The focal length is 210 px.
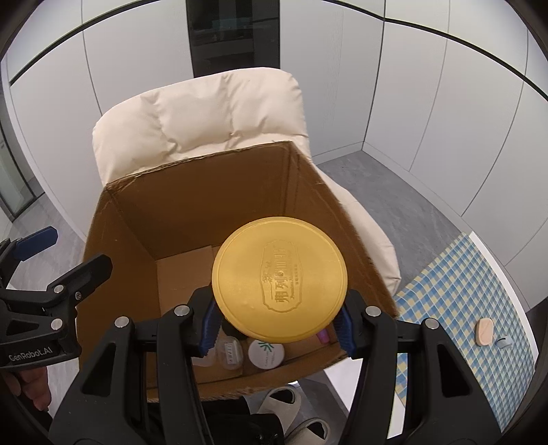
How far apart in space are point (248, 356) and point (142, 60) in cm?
87.3

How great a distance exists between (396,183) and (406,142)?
0.287 metres

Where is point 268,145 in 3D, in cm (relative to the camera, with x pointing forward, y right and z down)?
(29.4, -1.0, -10.1)

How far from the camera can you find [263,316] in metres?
0.076

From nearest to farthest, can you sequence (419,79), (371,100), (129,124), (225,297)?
(225,297) → (129,124) → (419,79) → (371,100)

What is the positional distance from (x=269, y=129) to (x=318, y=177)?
271 millimetres

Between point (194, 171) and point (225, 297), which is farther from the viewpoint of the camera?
point (194, 171)

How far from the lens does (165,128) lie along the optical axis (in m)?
0.399

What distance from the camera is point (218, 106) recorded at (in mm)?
423

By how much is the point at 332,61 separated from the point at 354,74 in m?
0.205

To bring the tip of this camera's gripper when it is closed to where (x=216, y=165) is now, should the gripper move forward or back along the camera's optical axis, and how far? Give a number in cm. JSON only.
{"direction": "forward", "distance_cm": 15.9}

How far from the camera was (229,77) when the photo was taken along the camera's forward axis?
1.336 ft

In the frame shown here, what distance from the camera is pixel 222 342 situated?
0.296 meters

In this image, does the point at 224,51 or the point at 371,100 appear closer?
the point at 224,51

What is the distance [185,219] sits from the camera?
1.122 feet

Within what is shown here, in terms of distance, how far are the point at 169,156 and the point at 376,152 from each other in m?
1.406

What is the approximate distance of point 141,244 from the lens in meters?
0.340

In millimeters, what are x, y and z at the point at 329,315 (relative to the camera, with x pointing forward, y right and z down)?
(76, 22, 40)

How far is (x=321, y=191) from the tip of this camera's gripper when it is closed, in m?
0.155

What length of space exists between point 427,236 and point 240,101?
3.670 ft

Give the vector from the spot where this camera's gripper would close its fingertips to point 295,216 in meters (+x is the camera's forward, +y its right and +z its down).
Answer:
(0.245, 0.036, -0.034)

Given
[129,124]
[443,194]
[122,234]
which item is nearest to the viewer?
[122,234]

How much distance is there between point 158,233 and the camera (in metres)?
0.341

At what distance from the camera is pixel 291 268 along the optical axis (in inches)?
3.36

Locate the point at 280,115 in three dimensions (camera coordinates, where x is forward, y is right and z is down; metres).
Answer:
(0.435, 0.013, -0.225)

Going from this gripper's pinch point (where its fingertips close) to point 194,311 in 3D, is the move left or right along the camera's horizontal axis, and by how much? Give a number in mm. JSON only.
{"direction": "left", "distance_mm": 35}

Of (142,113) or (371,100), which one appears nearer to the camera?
(142,113)
